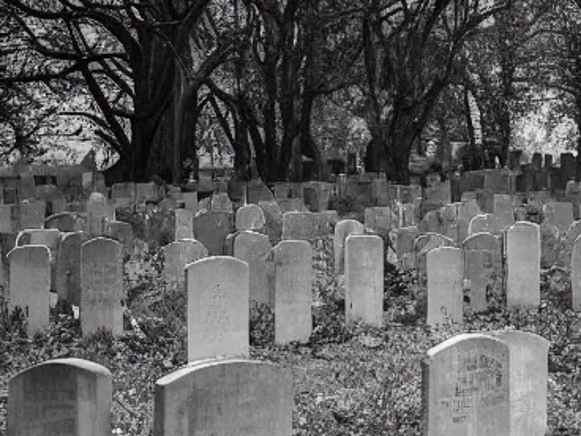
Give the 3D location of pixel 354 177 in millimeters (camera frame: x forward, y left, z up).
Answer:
(26725, -1192, 751)

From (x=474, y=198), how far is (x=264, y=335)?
30.6 ft

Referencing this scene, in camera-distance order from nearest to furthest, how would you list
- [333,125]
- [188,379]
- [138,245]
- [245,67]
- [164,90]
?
[188,379] → [138,245] → [164,90] → [245,67] → [333,125]

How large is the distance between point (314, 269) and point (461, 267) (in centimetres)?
302

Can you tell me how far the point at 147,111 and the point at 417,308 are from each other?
53.2 feet

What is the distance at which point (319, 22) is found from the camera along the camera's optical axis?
29.4m

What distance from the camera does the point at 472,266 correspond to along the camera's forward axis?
1252 centimetres

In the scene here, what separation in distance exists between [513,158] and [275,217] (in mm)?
20366

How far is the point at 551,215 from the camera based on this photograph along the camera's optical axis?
17.6 meters

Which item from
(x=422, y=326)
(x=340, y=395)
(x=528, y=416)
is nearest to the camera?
(x=528, y=416)

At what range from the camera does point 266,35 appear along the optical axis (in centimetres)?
3028

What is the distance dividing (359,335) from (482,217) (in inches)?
146

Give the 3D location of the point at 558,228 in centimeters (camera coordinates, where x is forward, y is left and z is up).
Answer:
(1651, -311, -11)

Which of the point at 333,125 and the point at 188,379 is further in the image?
the point at 333,125

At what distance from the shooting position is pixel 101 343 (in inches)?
423

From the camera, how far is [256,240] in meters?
12.6

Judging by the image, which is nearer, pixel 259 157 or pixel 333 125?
pixel 259 157

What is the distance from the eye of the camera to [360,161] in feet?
143

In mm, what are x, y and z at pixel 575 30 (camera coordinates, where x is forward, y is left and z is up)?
(36312, -7268, 4788)

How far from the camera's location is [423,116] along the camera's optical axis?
29.7 m

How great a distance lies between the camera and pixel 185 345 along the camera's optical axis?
1069cm

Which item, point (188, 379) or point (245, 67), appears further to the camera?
point (245, 67)

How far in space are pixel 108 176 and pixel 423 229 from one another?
1618 cm
